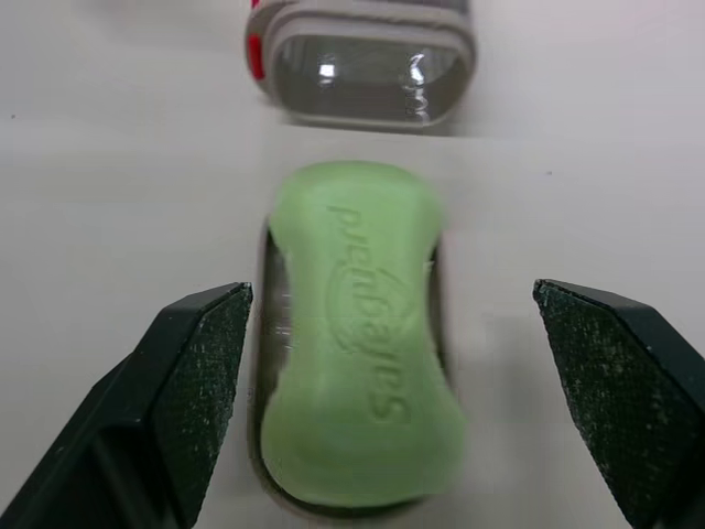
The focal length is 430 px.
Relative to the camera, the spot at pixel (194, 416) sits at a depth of 68 mm.
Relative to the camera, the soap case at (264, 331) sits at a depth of 117 mm.
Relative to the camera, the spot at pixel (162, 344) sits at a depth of 66 mm.
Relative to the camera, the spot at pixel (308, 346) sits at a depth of 95 mm.
